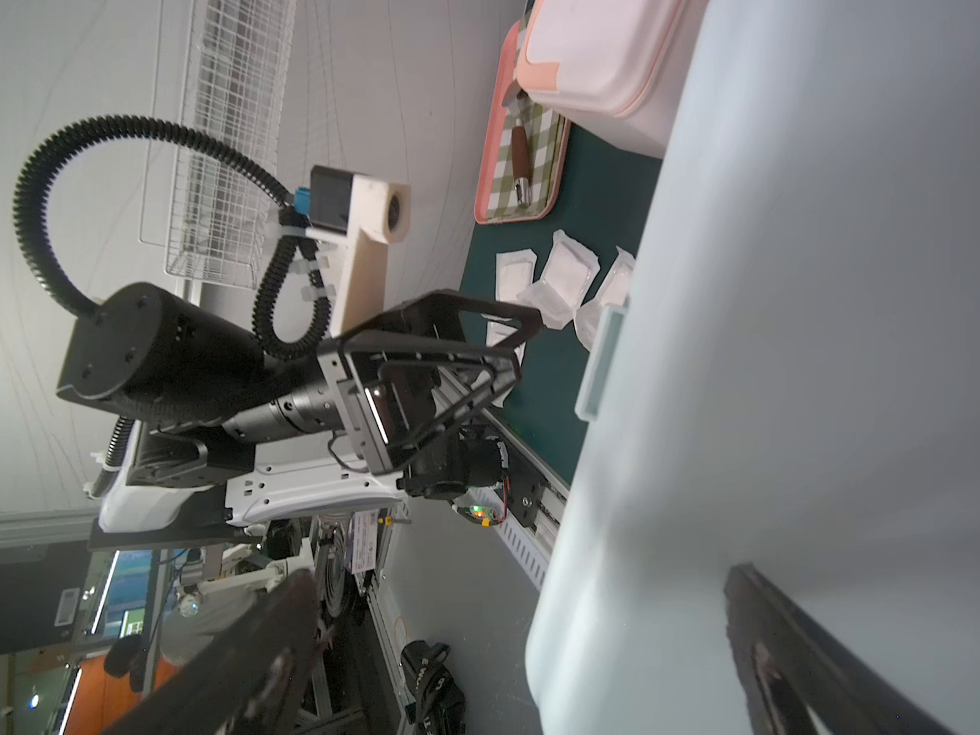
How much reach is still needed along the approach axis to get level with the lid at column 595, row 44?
30.2 cm.
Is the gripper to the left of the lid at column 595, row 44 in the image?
Yes.
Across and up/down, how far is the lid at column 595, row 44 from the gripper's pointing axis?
5.7 cm to the right and 14.6 cm up.
